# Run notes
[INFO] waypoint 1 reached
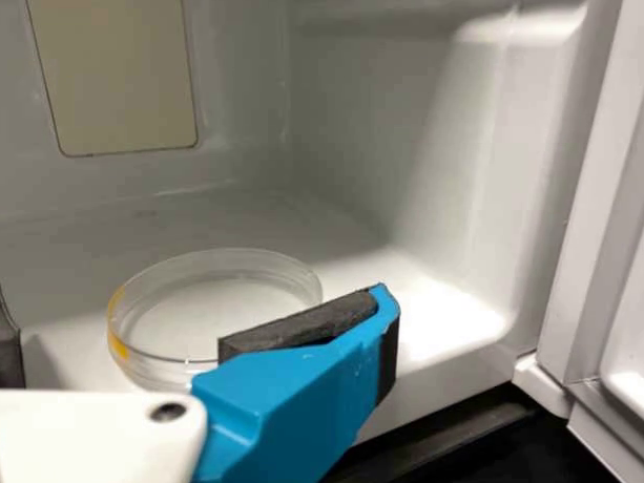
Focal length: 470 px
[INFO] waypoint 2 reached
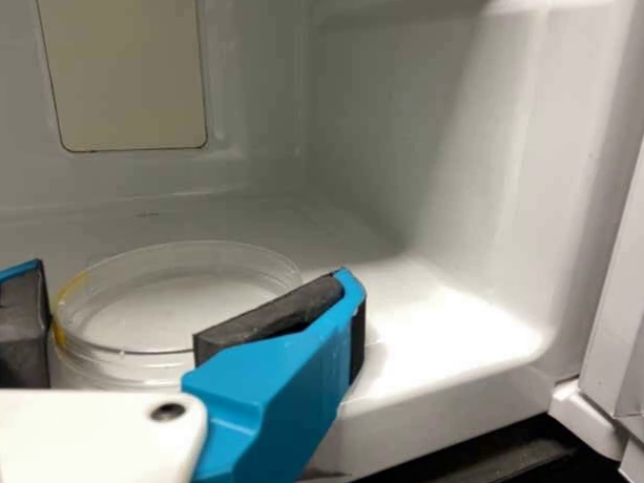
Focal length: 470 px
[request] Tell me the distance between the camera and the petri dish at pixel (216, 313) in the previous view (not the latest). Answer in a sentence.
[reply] The distance between the camera and the petri dish at pixel (216, 313) in the previous view (not the latest) comes out to 24.0 centimetres.
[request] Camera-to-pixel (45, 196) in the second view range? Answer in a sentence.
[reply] The camera depth at pixel (45, 196) in the second view is 35.6 centimetres.
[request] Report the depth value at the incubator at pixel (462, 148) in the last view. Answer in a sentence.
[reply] The estimated depth of the incubator at pixel (462, 148) in the last view from the camera is 23.0 centimetres.
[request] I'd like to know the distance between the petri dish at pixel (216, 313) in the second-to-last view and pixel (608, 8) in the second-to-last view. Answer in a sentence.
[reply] The direct distance between the petri dish at pixel (216, 313) in the second-to-last view and pixel (608, 8) in the second-to-last view works out to 21.1 centimetres.
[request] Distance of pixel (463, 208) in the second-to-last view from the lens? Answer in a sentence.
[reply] The camera depth at pixel (463, 208) in the second-to-last view is 24.9 centimetres.
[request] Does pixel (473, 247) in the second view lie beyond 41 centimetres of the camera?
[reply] no
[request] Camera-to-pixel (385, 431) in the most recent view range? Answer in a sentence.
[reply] The camera sees pixel (385, 431) in the most recent view at a depth of 17.5 centimetres.
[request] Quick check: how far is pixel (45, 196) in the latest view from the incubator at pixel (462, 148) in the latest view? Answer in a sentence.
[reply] The Euclidean distance from pixel (45, 196) in the latest view to the incubator at pixel (462, 148) in the latest view measures 30.2 centimetres.
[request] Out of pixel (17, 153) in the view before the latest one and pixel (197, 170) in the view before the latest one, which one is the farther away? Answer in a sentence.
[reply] Comparing pixel (17, 153) in the view before the latest one with pixel (197, 170) in the view before the latest one, the object at greater depth is pixel (197, 170) in the view before the latest one.
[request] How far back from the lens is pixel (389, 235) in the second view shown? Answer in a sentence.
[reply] Pixel (389, 235) in the second view shown lies at roughly 30.9 centimetres from the camera.
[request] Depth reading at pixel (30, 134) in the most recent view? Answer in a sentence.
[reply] From the look of it, pixel (30, 134) in the most recent view is 33.9 centimetres from the camera.
